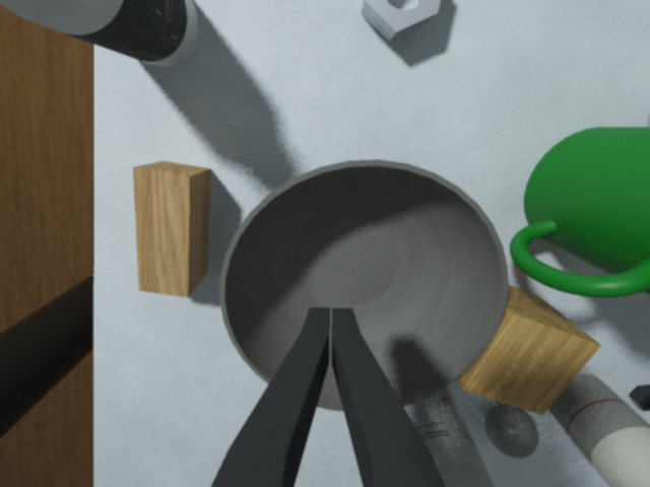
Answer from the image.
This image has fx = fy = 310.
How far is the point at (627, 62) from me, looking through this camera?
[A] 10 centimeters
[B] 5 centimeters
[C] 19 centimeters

[C]

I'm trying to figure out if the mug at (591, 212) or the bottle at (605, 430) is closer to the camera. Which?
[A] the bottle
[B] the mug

[B]

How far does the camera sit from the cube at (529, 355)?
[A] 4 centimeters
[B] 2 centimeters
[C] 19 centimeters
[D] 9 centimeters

[C]

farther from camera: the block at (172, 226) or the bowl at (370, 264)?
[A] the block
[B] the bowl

[B]

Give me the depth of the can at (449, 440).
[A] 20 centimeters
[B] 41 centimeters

[A]

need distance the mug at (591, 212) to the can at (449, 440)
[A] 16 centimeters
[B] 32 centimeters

[A]

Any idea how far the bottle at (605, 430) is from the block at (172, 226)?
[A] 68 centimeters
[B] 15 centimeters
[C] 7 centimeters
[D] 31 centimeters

[D]

